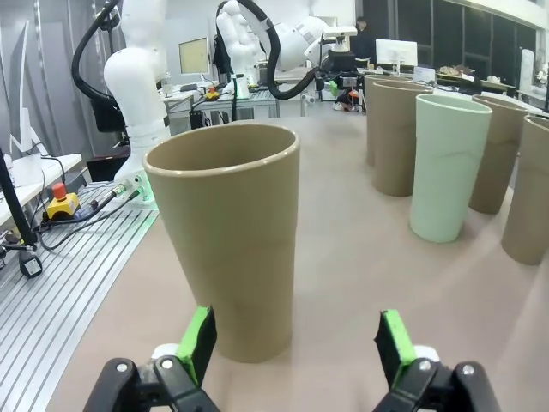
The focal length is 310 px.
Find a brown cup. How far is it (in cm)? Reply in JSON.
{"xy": [226, 180], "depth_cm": 13.3}
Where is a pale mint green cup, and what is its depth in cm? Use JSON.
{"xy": [452, 124], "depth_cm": 25.2}
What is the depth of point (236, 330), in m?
0.200
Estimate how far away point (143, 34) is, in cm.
58.9
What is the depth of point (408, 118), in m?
0.364
